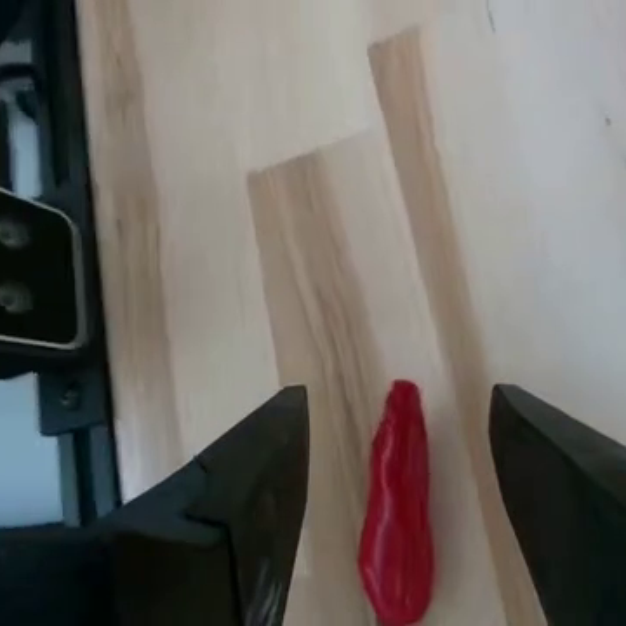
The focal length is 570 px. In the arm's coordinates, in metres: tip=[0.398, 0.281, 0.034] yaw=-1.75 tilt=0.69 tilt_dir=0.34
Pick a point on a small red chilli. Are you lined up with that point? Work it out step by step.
Small red chilli: pixel (390, 505)
Spot straight below the gripper: (433, 419)
Error right in the picture ≈ -0.009 m
Error up in the picture ≈ -0.019 m
Picture right, in the arm's axes = (cos(yaw), sin(yaw)) = (cos(-1.75), sin(-1.75)) = (-0.178, -0.984)
Picture up, in the arm's axes = (-sin(yaw), cos(yaw)) = (0.984, -0.178)
Move = error right * picture right + error up * picture up = -0.009 * (-0.178, -0.984) + (-0.019) * (0.984, -0.178) = (-0.017, 0.012) m
Target = tip + move = (0.398, 0.281) + (-0.017, 0.012) = (0.381, 0.293) m
Distance to move = sqrt((-0.017)^2 + 0.012^2) = 0.021 m
Lined up (within 0.02 m)? 0.021 >= 0.02, so no
